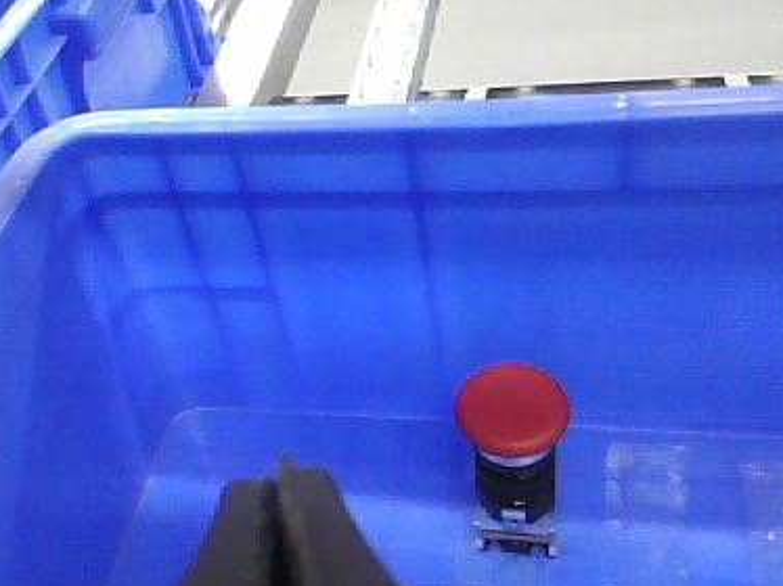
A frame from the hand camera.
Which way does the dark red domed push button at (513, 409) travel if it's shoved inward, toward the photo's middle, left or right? left
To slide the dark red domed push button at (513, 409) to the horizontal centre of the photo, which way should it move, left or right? left
